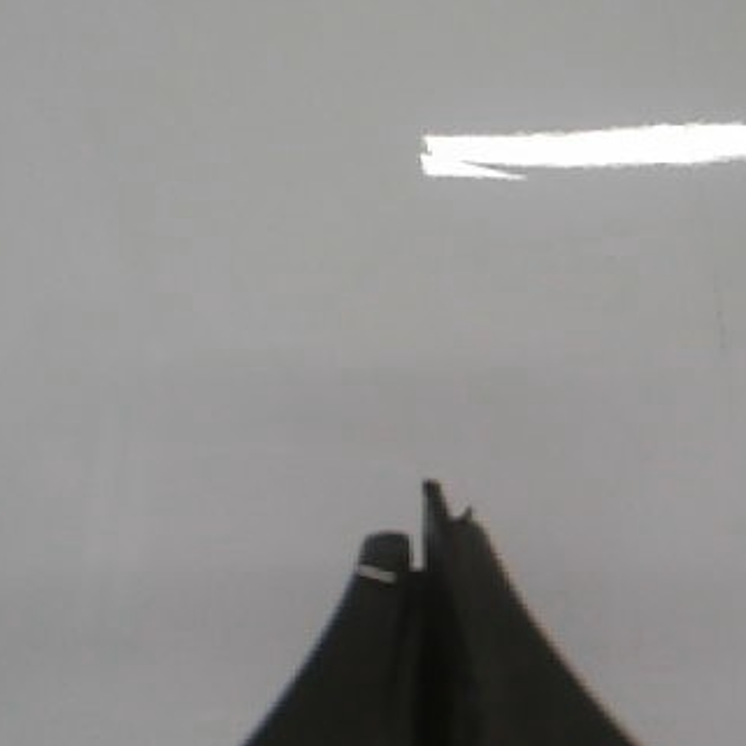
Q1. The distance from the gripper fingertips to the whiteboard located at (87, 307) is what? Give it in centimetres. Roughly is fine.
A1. approx. 27 cm

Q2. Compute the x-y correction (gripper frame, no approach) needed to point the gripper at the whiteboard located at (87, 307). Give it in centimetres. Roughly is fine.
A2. left 11 cm / down 6 cm

